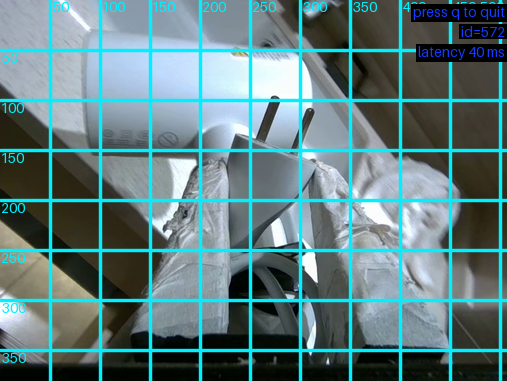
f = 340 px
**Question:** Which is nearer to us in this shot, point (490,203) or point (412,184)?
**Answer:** Point (412,184) is nearer.

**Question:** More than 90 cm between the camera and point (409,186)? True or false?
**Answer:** false

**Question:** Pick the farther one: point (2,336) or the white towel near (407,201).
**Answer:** Point (2,336), it's more distant.

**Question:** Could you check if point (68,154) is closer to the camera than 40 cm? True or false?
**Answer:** true

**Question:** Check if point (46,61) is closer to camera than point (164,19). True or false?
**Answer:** true

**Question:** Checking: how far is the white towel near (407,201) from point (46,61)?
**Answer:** Around 42.8 cm.

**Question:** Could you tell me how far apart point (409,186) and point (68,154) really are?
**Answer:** It comes to 40.0 cm.

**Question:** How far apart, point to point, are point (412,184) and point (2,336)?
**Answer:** Best guess: 73.3 cm.

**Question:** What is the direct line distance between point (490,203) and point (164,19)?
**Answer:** 58.3 cm

